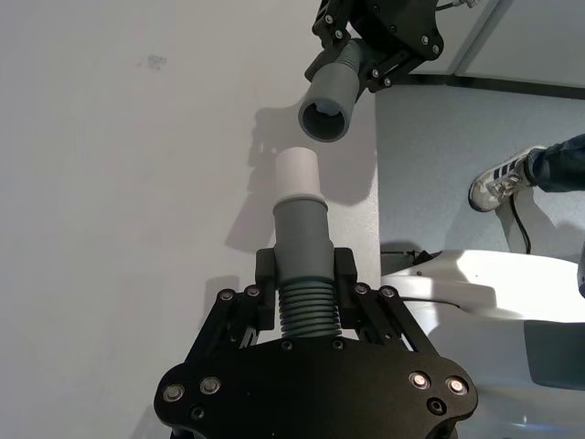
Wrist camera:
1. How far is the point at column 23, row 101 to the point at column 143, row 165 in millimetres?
110
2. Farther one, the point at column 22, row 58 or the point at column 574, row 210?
point at column 574, row 210
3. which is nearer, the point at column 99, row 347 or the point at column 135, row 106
point at column 99, row 347
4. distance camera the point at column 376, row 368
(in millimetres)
105
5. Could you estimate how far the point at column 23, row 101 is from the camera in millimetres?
280
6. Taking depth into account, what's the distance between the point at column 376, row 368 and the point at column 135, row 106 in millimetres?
285
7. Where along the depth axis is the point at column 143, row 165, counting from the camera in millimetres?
276
